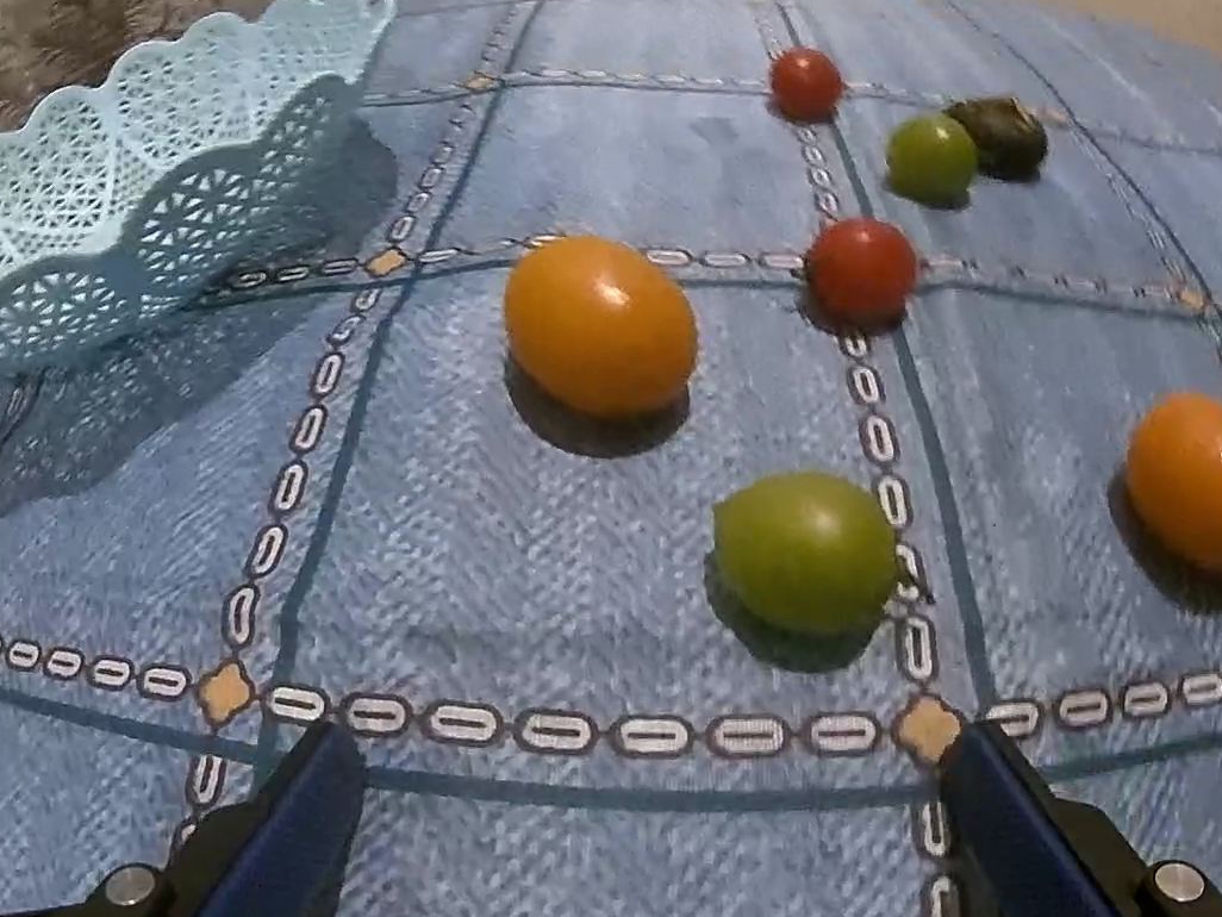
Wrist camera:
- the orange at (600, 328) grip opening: 3.7 centimetres.
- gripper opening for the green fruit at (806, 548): 3.0 centimetres.
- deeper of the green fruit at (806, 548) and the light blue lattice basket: The light blue lattice basket.
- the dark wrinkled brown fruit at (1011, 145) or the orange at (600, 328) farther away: The dark wrinkled brown fruit.
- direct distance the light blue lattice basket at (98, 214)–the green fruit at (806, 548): 30.3 centimetres.
